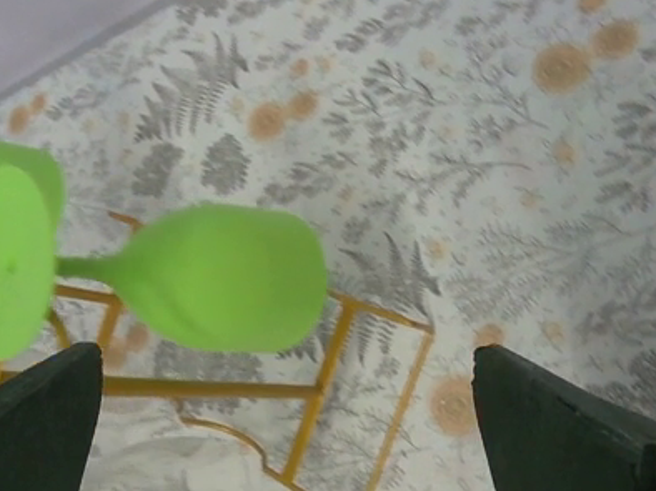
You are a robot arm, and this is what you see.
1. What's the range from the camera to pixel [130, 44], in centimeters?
Looks like 73.8 cm.
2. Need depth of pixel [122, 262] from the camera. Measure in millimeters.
I'd say 297 mm.
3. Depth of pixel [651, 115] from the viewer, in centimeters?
Depth: 46.9 cm.
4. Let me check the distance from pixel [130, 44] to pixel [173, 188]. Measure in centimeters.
Estimated: 19.7 cm.
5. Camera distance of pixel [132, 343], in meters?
Approximately 0.654 m.
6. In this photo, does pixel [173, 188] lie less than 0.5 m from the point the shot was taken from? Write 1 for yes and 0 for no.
0
